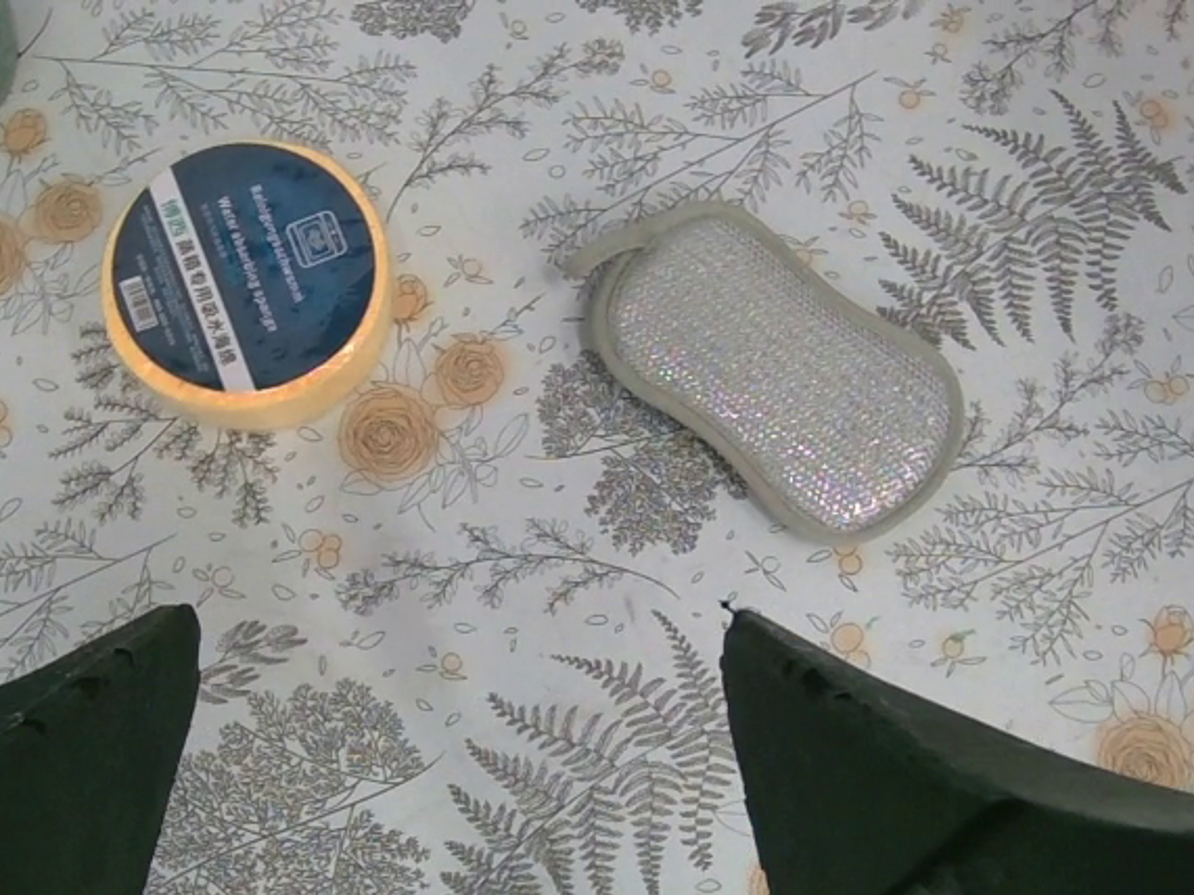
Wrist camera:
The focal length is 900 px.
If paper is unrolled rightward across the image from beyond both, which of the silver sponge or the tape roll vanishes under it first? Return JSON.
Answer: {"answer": "the tape roll"}
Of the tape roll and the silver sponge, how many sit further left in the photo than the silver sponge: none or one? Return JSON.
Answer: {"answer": "one"}
